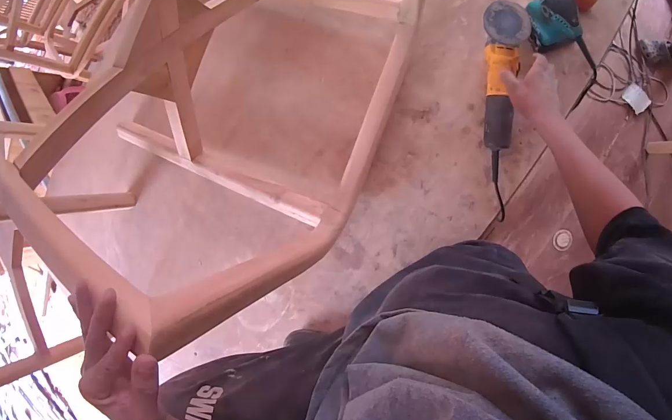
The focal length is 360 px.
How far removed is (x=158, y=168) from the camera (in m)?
0.859

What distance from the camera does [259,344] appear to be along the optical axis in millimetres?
820

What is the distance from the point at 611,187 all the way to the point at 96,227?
1239 millimetres

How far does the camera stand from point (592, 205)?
36.7 centimetres

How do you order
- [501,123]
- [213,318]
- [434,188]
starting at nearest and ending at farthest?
[213,318], [501,123], [434,188]

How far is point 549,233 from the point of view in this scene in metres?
1.281

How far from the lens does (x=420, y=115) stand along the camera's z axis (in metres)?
0.688

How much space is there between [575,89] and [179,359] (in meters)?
1.222

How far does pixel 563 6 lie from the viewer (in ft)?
1.565

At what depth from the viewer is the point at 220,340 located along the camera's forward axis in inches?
33.89

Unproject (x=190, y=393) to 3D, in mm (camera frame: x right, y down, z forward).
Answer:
(-223, 273, 450)

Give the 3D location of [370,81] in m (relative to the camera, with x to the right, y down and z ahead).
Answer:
(0.070, -0.276, 0.732)

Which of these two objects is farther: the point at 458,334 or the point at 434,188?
the point at 434,188

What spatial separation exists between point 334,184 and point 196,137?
0.324 m

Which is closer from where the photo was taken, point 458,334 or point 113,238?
point 458,334

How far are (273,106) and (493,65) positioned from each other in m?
0.476

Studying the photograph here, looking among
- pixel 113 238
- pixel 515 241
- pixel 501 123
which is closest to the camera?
pixel 501 123

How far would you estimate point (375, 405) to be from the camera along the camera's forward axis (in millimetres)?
198

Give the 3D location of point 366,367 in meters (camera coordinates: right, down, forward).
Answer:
(0.024, 0.136, 0.284)

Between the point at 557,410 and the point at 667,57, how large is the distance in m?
1.840

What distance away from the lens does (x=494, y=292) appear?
1.101 ft

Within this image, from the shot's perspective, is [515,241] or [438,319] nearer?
[438,319]

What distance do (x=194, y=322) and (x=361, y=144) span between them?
1.602ft
